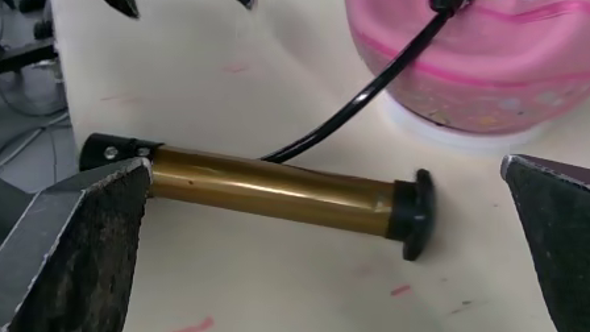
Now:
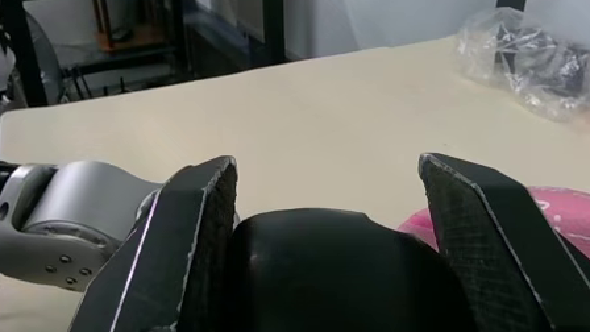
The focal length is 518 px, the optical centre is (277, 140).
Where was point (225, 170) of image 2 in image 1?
on the gripper
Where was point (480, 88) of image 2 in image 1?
out of view
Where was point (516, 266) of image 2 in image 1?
on the gripper
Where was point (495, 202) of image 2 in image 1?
on the gripper
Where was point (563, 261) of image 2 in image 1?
on the gripper
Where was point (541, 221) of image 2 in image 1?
on the gripper
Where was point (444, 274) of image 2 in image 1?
on the gripper
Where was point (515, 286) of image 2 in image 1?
on the gripper
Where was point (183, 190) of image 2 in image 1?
on the gripper
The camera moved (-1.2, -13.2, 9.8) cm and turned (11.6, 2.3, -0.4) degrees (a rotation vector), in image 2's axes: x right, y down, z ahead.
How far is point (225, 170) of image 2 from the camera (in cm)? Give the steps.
In image 1: it moves with the camera, so can't triangulate
Estimated depth ≈ 9.2 cm
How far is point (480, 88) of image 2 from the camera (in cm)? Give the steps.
In image 1: out of view, so can't triangulate
Estimated depth ≈ 71.0 cm
